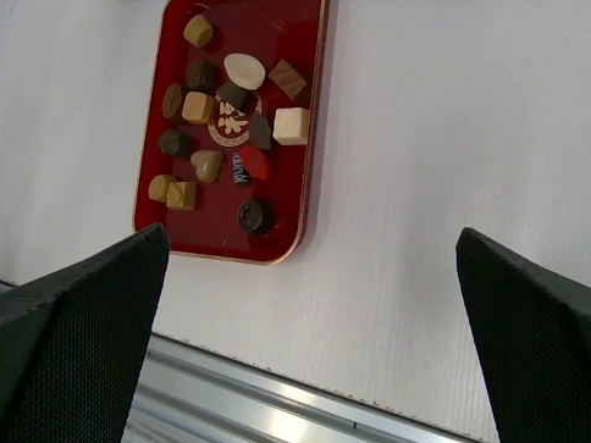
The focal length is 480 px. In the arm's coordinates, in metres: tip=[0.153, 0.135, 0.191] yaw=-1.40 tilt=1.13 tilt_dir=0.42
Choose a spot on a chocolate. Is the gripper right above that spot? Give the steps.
Chocolate: at (175, 142)
Spot straight below the gripper: (446, 260)
Error right in the picture: about -0.219 m
Error up in the picture: about 0.101 m
Picture right, in the arm's axes = (cos(yaw), sin(yaw)) = (cos(-1.40), sin(-1.40)) = (0.170, -0.985)
Picture up, in the arm's axes = (-sin(yaw), cos(yaw)) = (0.985, 0.170)
Move = error right * picture right + error up * picture up = -0.219 * (0.170, -0.985) + 0.101 * (0.985, 0.170) = (0.062, 0.233) m
Goal = tip + move = (0.153, 0.135) + (0.062, 0.233) = (0.215, 0.368) m
Distance to move = sqrt(0.062^2 + 0.233^2) = 0.241 m
Lined up (within 0.02 m)? 0.241 >= 0.02, so no
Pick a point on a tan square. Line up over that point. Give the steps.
Tan square: at (199, 105)
Spot straight below the gripper: (446, 260)
Error right in the picture: about -0.198 m
Error up in the picture: about 0.131 m
Picture right, in the arm's axes = (cos(yaw), sin(yaw)) = (cos(-1.40), sin(-1.40)) = (0.170, -0.985)
Picture up, in the arm's axes = (-sin(yaw), cos(yaw)) = (0.985, 0.170)
Move = error right * picture right + error up * picture up = -0.198 * (0.170, -0.985) + 0.131 * (0.985, 0.170) = (0.095, 0.217) m
Goal = tip + move = (0.153, 0.135) + (0.095, 0.217) = (0.248, 0.352) m
Distance to move = sqrt(0.095^2 + 0.217^2) = 0.237 m
Lined up to begin with (within 0.02 m)? 0.237 >= 0.02, so no
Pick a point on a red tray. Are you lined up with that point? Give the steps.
Red tray: at (266, 12)
Spot straight below the gripper: (446, 260)
Error right in the picture: about -0.140 m
Error up in the picture: about 0.209 m
Picture right, in the arm's axes = (cos(yaw), sin(yaw)) = (cos(-1.40), sin(-1.40)) = (0.170, -0.985)
Picture up, in the arm's axes = (-sin(yaw), cos(yaw)) = (0.985, 0.170)
Move = error right * picture right + error up * picture up = -0.140 * (0.170, -0.985) + 0.209 * (0.985, 0.170) = (0.182, 0.173) m
Goal = tip + move = (0.153, 0.135) + (0.182, 0.173) = (0.335, 0.308) m
Distance to move = sqrt(0.182^2 + 0.173^2) = 0.251 m
Lined up (within 0.02 m)? 0.251 >= 0.02, so no
